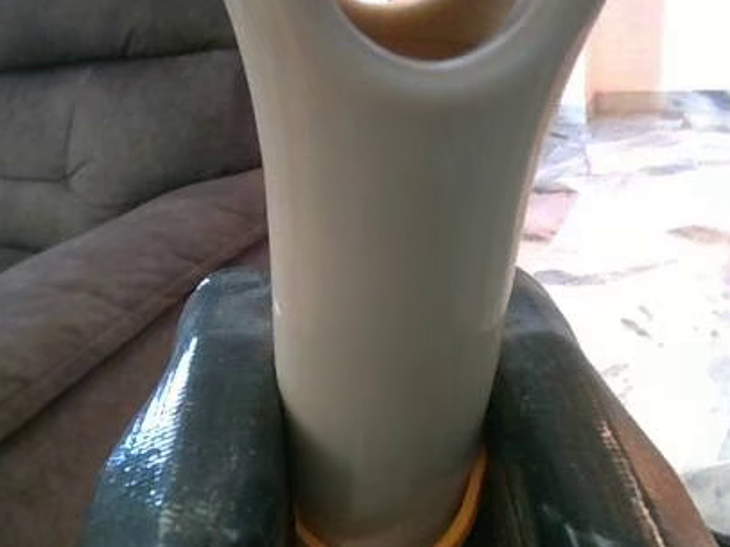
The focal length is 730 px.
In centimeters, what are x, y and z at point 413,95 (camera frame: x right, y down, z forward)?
(0.5, -1.8, 7.4)

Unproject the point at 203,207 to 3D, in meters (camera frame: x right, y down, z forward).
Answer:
(-0.216, -0.089, 0.958)

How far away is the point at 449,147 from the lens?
75mm

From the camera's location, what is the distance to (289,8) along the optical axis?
0.238ft

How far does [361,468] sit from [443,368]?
12mm

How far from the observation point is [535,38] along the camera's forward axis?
0.257 feet

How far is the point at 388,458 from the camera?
64mm

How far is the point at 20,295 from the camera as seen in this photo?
816mm

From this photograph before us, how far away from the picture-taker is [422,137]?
0.244 feet

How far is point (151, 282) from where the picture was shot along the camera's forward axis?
85.7cm

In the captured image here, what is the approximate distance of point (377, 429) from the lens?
0.204ft

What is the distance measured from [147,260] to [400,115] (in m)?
0.84

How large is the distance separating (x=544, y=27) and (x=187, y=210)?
0.91m

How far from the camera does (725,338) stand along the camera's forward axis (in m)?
1.48

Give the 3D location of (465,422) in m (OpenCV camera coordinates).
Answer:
(0.009, 0.013, 0.065)
